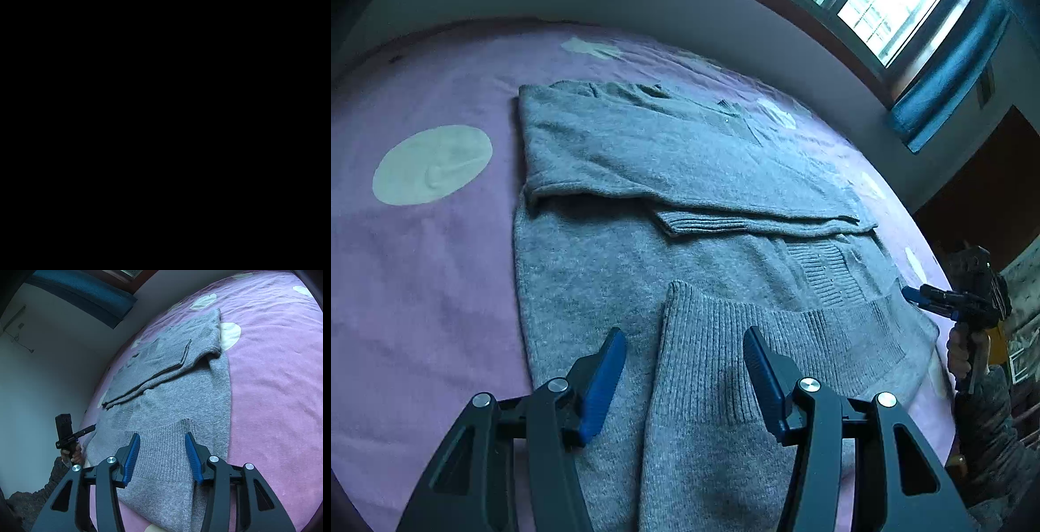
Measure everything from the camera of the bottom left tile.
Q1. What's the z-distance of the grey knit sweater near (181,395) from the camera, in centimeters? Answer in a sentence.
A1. The camera is separated from the grey knit sweater near (181,395) by 16.6 cm.

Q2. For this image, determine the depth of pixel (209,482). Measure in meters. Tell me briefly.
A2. Pixel (209,482) is at a depth of 0.061 m.

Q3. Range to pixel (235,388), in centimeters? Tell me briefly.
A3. The camera sees pixel (235,388) at a depth of 11.4 cm.

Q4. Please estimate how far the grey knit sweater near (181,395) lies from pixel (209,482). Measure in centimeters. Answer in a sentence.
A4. The vector from the grey knit sweater near (181,395) to pixel (209,482) has a length of 12.1 cm.

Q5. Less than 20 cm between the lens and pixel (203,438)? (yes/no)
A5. yes

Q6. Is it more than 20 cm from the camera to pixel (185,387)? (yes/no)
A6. no

